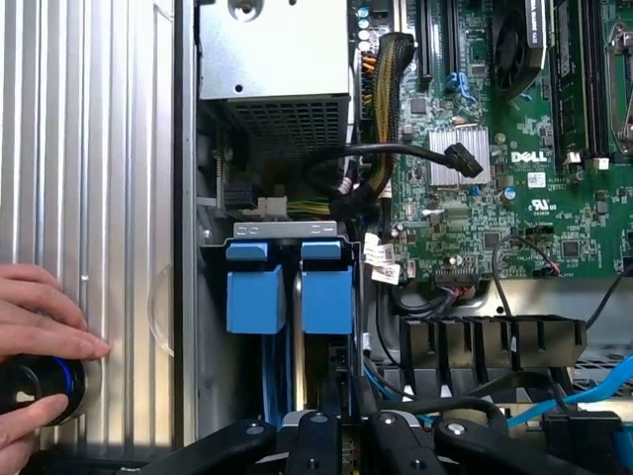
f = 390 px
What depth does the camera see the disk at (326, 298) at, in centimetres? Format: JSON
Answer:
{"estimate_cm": 16.4}
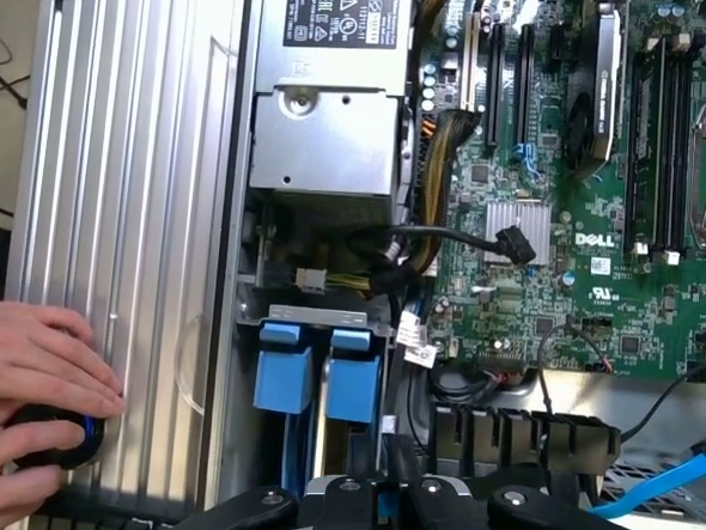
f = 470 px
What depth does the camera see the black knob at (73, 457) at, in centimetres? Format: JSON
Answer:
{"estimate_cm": 34.0}
